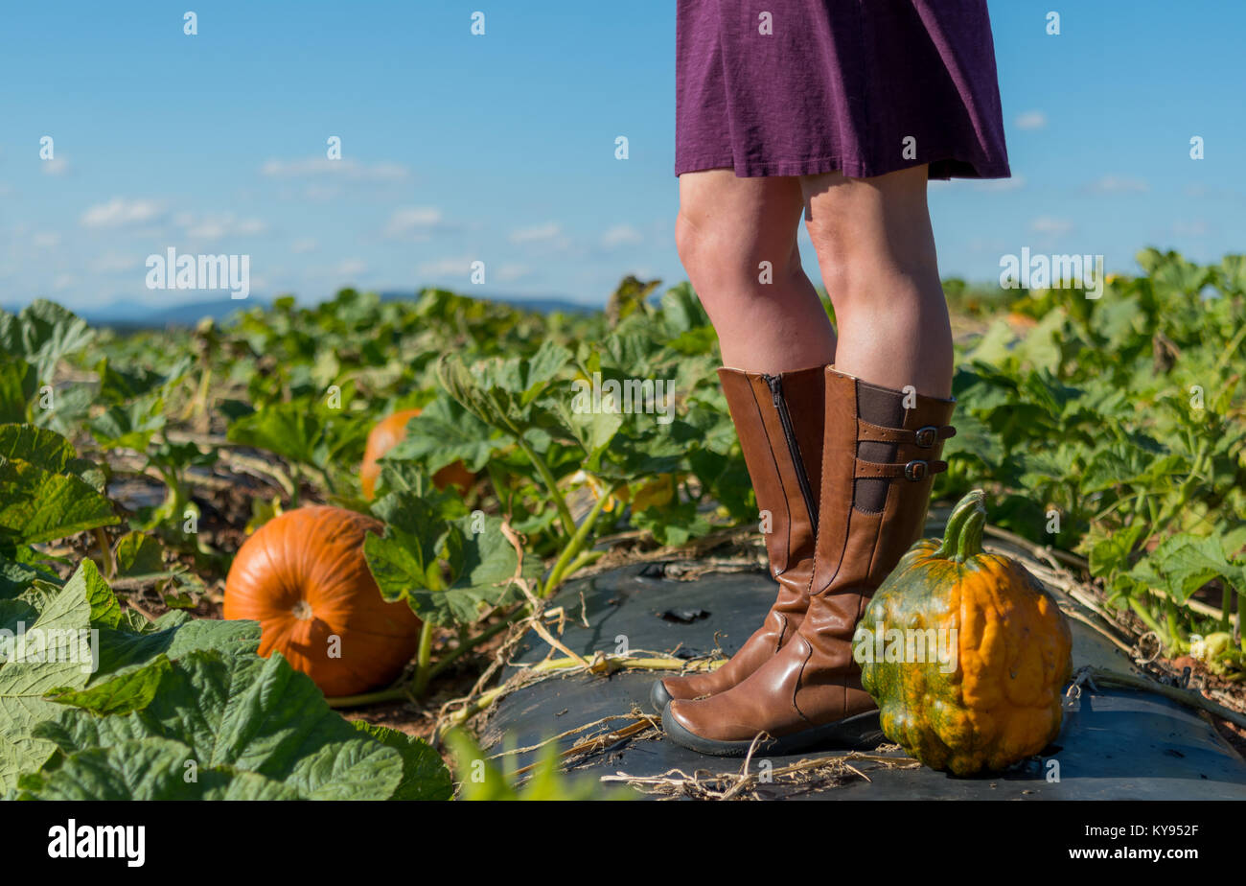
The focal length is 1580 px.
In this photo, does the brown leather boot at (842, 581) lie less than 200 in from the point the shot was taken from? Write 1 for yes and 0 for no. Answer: 1
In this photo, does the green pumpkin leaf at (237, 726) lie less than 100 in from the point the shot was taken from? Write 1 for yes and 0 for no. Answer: 1
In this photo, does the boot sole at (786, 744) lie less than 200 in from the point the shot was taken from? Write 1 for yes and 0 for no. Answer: 1
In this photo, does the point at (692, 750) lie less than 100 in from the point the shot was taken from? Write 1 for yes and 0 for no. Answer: 1
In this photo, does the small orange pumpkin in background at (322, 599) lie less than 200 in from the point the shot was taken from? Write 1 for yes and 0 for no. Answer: 1
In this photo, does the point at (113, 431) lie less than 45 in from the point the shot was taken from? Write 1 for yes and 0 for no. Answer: 0
